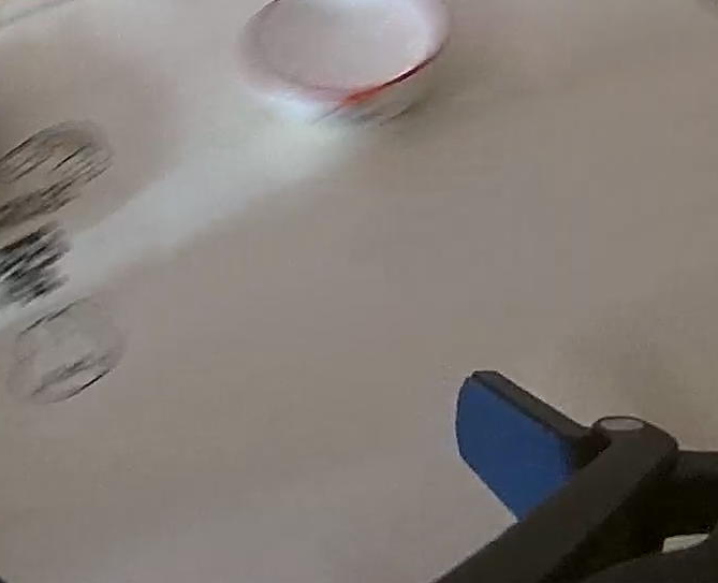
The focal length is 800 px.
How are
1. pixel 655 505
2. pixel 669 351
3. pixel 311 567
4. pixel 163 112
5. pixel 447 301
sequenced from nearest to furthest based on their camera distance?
pixel 655 505, pixel 311 567, pixel 669 351, pixel 447 301, pixel 163 112

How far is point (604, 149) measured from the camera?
328 mm

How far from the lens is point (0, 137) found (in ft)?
1.209

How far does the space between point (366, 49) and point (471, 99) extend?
5.7 cm

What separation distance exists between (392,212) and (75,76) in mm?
195

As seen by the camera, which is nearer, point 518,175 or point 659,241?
point 659,241

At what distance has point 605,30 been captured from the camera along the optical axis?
1.224 feet

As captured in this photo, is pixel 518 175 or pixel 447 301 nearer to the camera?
pixel 447 301

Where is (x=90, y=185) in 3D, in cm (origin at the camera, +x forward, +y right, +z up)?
(34.4, -12.1, 4.7)

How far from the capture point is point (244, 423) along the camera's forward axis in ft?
0.887

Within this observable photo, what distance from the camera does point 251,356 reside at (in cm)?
28.6

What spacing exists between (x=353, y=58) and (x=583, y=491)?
0.316 metres

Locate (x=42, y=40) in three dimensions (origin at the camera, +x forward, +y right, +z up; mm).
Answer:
(416, -181, 144)

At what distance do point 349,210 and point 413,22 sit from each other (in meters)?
0.097

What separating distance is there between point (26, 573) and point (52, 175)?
190 millimetres

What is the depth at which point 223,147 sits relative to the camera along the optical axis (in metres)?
0.351

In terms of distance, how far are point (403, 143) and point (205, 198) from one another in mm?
89

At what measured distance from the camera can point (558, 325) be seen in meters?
0.282

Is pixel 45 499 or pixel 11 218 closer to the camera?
pixel 45 499

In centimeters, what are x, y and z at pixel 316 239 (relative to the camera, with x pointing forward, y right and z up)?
(31.5, -1.7, 2.0)

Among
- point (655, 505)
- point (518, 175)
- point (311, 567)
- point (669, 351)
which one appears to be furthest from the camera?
point (518, 175)

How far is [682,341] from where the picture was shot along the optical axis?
0.271 m

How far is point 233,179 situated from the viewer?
0.338 metres
